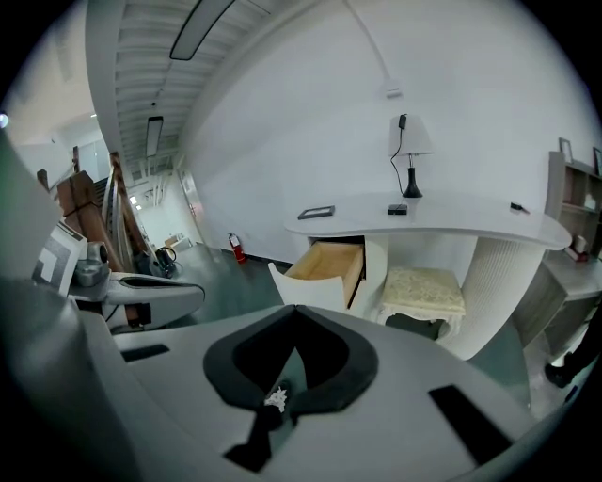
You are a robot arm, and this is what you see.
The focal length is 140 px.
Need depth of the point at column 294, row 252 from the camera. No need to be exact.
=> 148cm.
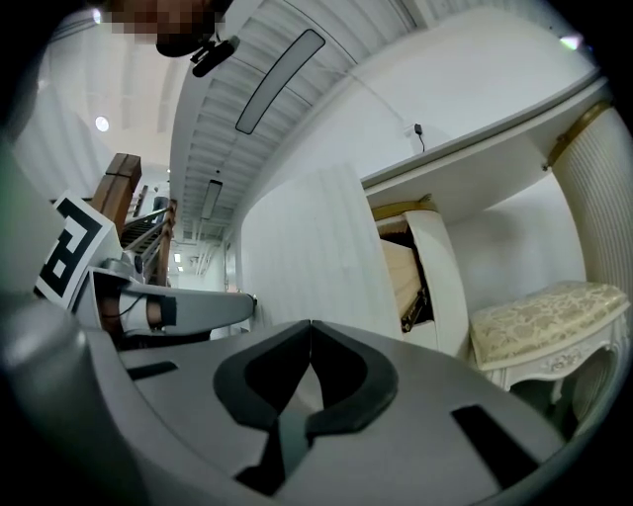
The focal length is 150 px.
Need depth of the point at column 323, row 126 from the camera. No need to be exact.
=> 123cm.
